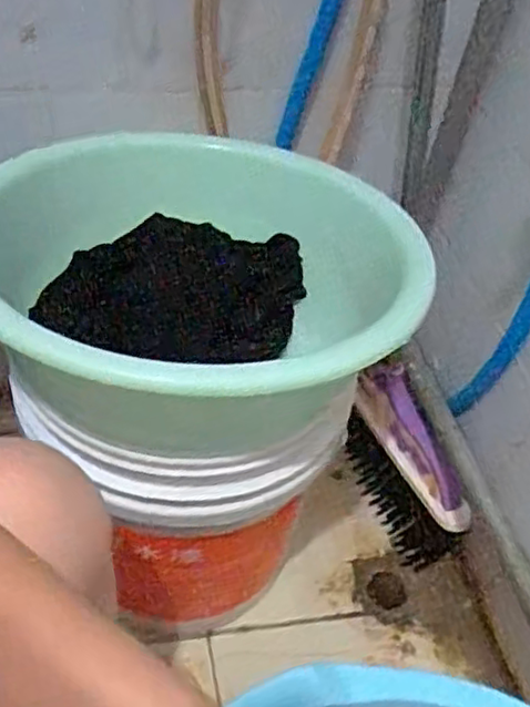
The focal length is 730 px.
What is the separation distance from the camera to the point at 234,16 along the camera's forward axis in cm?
74.6

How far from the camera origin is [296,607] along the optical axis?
0.855 meters

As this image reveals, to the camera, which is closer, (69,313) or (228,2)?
(69,313)

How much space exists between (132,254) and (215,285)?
0.077 metres

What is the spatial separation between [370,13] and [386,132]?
0.125m

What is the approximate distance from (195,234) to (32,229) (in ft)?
0.490

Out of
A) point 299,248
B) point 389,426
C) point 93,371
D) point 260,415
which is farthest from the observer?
point 389,426

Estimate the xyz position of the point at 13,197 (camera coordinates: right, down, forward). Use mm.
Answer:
(-213, -132, 603)

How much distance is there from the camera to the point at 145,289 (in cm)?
60.6

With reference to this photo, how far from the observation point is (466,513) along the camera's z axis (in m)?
0.843

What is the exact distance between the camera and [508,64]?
72.4 centimetres

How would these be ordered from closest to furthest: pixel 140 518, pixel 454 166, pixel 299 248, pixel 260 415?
1. pixel 260 415
2. pixel 140 518
3. pixel 299 248
4. pixel 454 166

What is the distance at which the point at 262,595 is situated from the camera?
848 mm

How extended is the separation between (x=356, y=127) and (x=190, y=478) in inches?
16.44

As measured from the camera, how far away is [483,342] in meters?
0.789

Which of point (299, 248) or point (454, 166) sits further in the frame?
point (454, 166)

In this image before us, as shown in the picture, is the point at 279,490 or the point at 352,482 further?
the point at 352,482

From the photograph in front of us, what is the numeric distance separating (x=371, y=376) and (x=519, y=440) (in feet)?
0.585

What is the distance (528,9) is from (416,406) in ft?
1.370

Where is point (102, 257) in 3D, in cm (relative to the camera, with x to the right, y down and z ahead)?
(-13.8, -8.1, 61.0)

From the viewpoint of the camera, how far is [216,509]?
57.0 cm

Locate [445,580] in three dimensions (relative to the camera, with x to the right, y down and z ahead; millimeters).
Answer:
(210, 267, 889)

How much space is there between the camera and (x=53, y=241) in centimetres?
64.3
